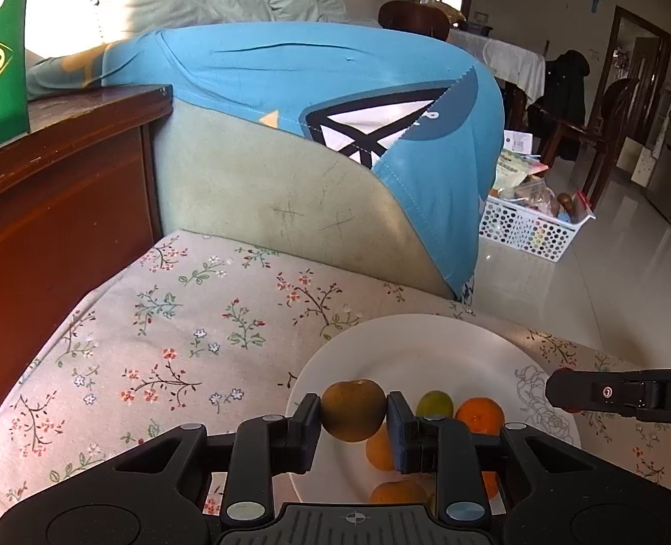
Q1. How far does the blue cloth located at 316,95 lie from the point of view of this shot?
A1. It's roughly 10.7 in from the lens.

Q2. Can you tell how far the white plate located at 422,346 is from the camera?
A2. About 10.8 in.

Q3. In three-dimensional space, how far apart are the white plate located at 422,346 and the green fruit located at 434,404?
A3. I get 2.5 in.

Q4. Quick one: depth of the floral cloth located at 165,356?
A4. I'd say 9.9 in.

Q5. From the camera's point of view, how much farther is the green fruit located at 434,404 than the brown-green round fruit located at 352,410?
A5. Roughly 3.0 in.

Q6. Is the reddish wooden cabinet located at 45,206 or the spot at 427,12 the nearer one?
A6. It's the reddish wooden cabinet located at 45,206.

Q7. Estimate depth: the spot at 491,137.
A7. Depth: 10.2 in.

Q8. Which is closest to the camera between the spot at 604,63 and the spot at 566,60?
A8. The spot at 566,60 is nearer the lens.

